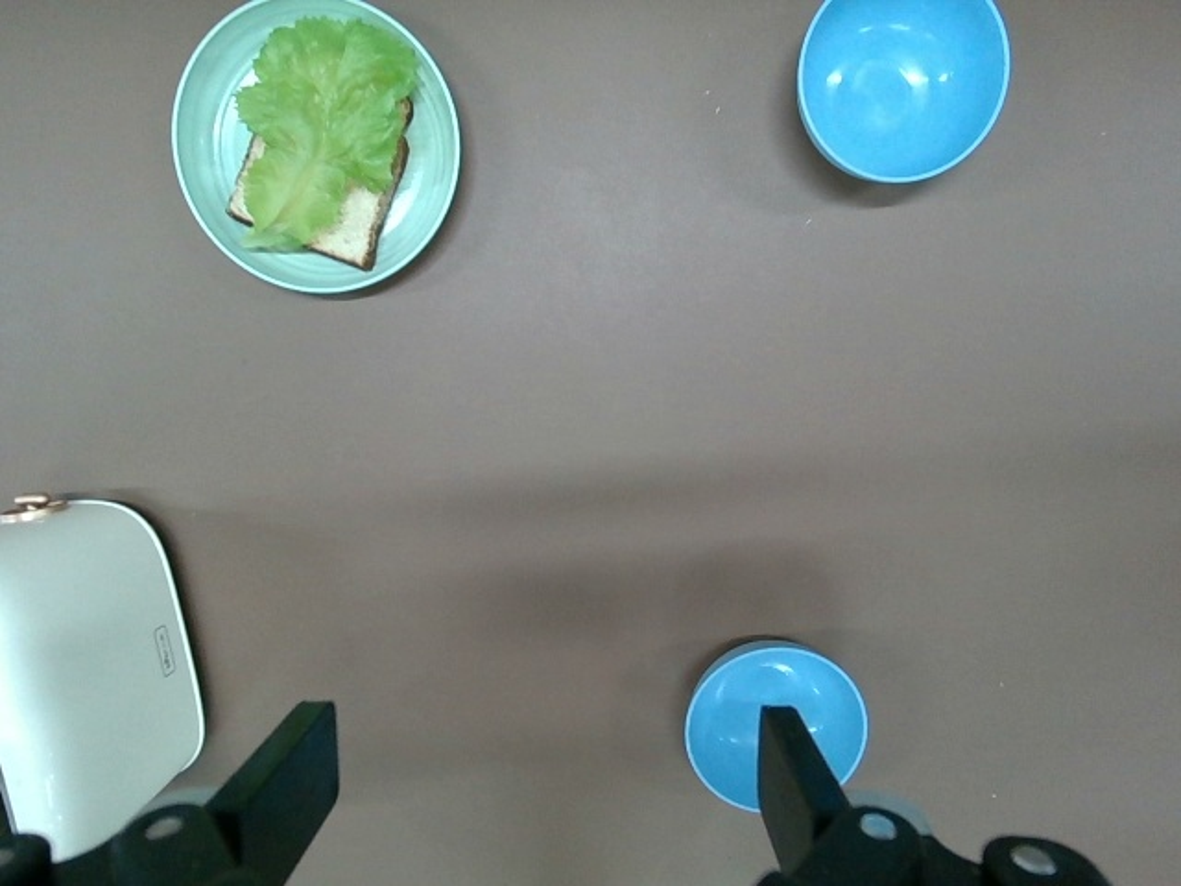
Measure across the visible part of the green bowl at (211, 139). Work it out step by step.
Physical span ~ 19.7 cm
Opposite edges: (174, 147), (460, 147)
Span in the image = 460 - 174 = 286 px
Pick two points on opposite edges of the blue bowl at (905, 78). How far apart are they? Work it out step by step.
Physical span ~ 12.9 cm
Opposite edges: (798, 91), (1006, 91)
Span in the image = 1006 - 798 = 208 px
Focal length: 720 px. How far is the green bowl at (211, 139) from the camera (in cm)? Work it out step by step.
Depth = focal length * physical span / span in the image = 720 * 19.7 / 286 = 49.6 cm
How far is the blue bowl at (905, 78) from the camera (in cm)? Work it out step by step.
Depth = focal length * physical span / span in the image = 720 * 12.9 / 208 = 44.7 cm
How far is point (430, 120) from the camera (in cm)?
49.5
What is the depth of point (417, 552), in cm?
55.5
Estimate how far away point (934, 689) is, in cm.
56.8
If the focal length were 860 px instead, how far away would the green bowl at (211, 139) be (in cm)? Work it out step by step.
Depth = focal length * physical span / span in the image = 860 * 19.7 / 286 = 59.2 cm
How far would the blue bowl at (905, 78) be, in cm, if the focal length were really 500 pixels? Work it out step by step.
Depth = focal length * physical span / span in the image = 500 * 12.9 / 208 = 31.0 cm
